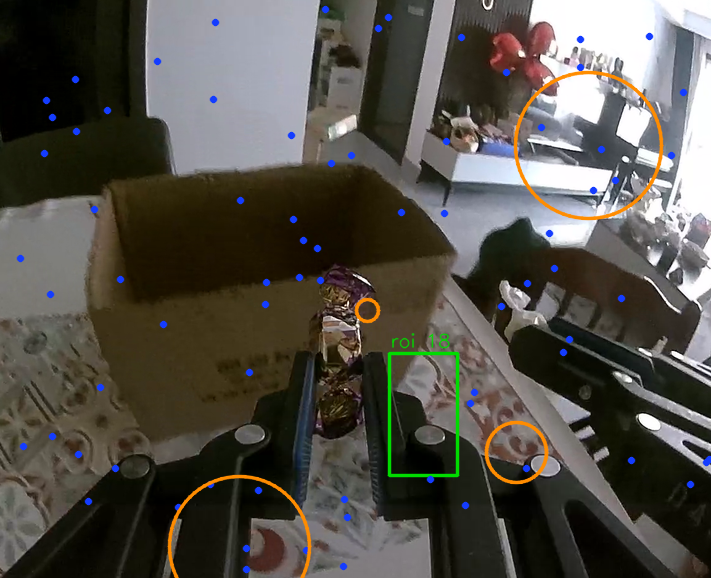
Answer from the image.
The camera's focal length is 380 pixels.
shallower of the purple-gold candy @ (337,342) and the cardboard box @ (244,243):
purple-gold candy
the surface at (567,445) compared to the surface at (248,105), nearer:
surface at (567,445)
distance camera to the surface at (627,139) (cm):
274
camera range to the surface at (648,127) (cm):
277
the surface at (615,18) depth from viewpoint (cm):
216
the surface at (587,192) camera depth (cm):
287
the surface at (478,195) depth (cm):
265
